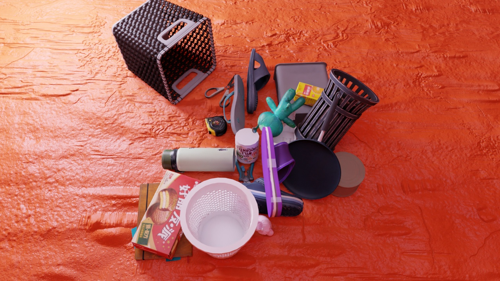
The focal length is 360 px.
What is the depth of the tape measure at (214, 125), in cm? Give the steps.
Edge pixels: (206, 124), (227, 124)
Physical size parallel to the image plane ≈ 7.3 cm
Apparent size = 227 − 206 = 21 px
Depth = focal length × physical size ÷ apparent size = 360 × 7.3 ÷ 21 = 125.1 cm
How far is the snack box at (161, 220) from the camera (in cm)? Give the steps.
Edge pixels: (180, 173), (151, 252)
Physical size parallel to the image plane ≈ 24.5 cm
Apparent size = √((180 − 151)² + (252 − 173)²) = 84 px
Depth = focal length × physical size ÷ apparent size = 360 × 24.5 ÷ 84 = 105.0 cm
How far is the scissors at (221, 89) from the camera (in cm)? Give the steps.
Edge pixels: (204, 94), (234, 79)
Physical size parallel to the image plane ≈ 12.5 cm
Apparent size = √((234 − 204)² + (94 − 79)²) = 34 px
Depth = focal length × physical size ÷ apparent size = 360 × 12.5 ÷ 34 = 132.4 cm
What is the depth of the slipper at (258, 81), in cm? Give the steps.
Edge pixels: (258, 54), (250, 113)
Physical size parallel to the image plane ≈ 22.0 cm
Apparent size = √((258 − 250)² + (113 − 54)²) = 60 px
Depth = focal length × physical size ÷ apparent size = 360 × 22.0 ÷ 60 = 132.0 cm
